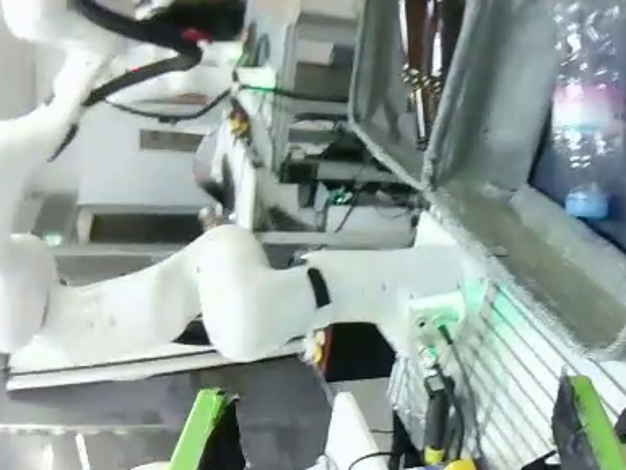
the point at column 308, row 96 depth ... 2.181 metres
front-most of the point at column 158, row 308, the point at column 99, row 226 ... the point at column 158, row 308
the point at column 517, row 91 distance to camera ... 0.487 metres
